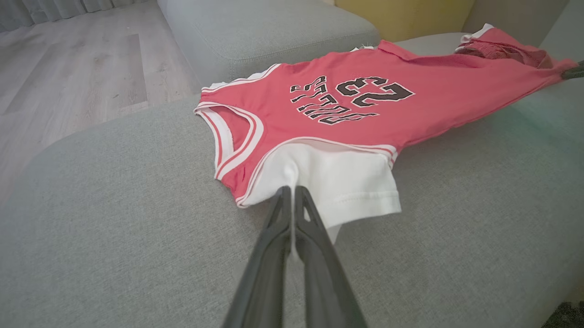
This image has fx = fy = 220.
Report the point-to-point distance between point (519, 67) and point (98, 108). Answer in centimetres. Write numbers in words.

One hundred forty-seven centimetres

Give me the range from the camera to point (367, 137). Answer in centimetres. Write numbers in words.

Twenty-four centimetres

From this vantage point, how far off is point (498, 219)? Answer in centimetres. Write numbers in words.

Twenty-two centimetres

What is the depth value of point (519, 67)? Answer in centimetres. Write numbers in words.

Twenty-eight centimetres

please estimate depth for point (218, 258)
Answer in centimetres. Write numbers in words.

Nineteen centimetres

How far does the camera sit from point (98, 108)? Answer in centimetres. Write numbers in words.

One hundred five centimetres

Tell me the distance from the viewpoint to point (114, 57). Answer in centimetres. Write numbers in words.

One hundred forty-eight centimetres

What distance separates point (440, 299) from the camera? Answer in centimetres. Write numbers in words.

Eighteen centimetres

